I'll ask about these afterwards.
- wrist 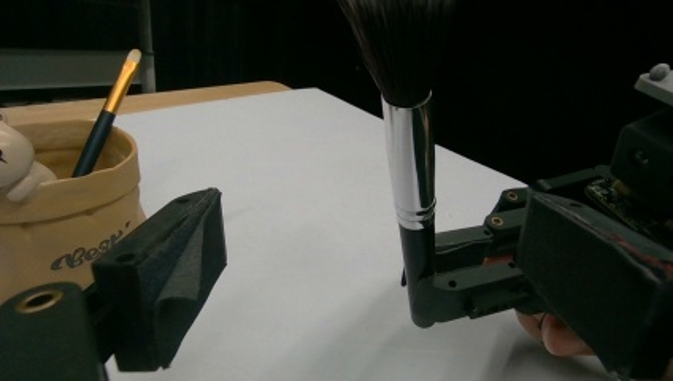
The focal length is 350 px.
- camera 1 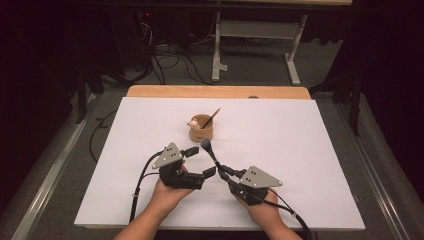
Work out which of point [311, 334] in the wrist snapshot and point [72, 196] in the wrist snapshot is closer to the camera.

point [72, 196] in the wrist snapshot

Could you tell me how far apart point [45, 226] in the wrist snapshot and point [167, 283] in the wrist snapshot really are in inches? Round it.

~5 inches

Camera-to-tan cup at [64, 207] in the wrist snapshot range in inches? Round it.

~6 inches

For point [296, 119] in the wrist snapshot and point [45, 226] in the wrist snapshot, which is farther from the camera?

point [296, 119] in the wrist snapshot

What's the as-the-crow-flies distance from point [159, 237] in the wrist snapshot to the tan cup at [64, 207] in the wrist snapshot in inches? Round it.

~5 inches

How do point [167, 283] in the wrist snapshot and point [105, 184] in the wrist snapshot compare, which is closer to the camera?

point [167, 283] in the wrist snapshot

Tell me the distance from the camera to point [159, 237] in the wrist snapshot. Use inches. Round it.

~3 inches

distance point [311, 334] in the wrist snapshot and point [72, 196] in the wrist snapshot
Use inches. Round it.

~6 inches

